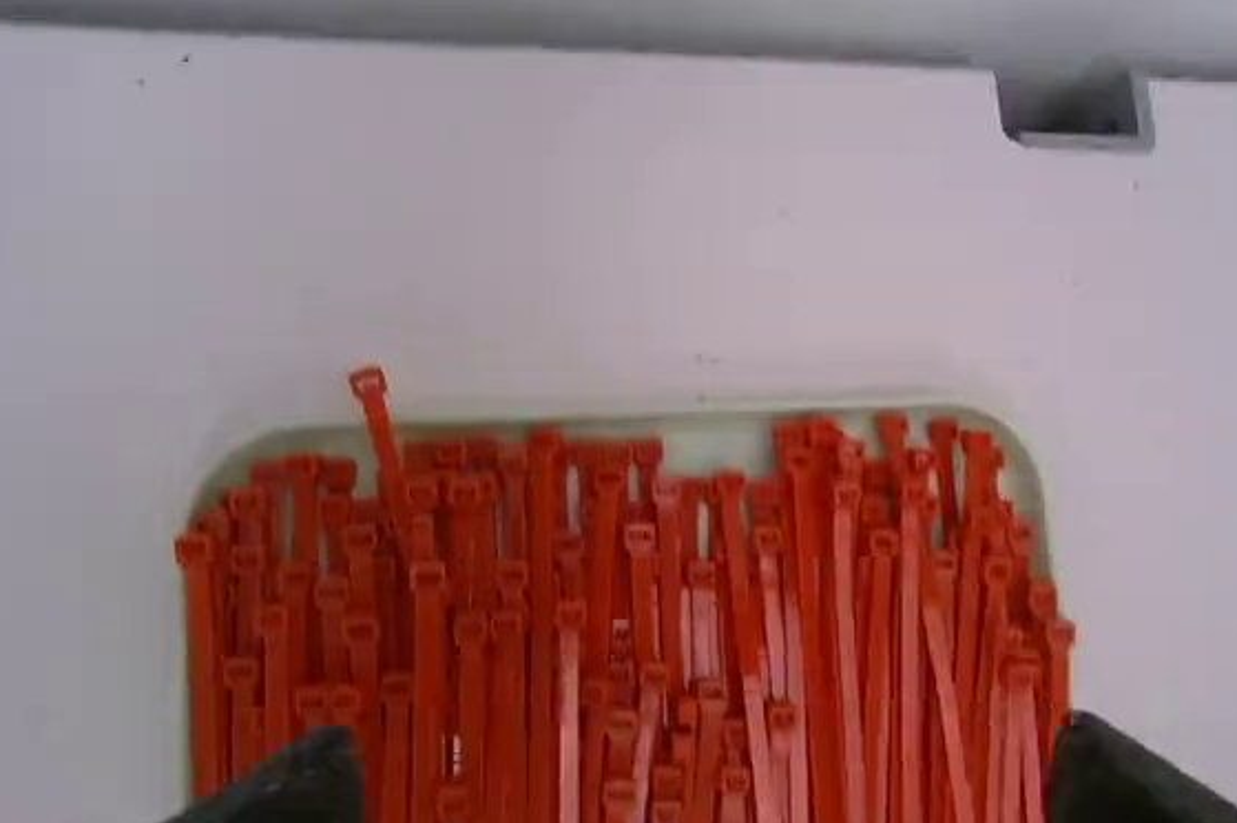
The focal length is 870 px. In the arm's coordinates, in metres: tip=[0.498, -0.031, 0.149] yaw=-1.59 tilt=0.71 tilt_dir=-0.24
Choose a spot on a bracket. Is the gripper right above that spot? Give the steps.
Bracket: pixel (1076, 105)
Spot straight below the gripper: (605, 696)
Gap right in the picture ≈ 0.191 m
Gap up in the picture ≈ 0.230 m
Picture right, in the arm's axes = (cos(yaw), sin(yaw)) = (cos(-1.59), sin(-1.59)) = (-0.019, -1.000)
Picture up, in the arm's axes = (-sin(yaw), cos(yaw)) = (1.000, -0.019)
Move = gap right × picture right + gap up × picture up = 0.191 × (-0.019, -1.000) + 0.230 × (1.000, -0.019) = (0.226, -0.195) m
Goal = tip + move = (0.498, -0.031) + (0.226, -0.195) = (0.724, -0.226) m
Distance to move = √(0.226² + (-0.195)²) = 0.298 m
Lined up (within 0.02 m)? 0.298 ≥ 0.02, so no
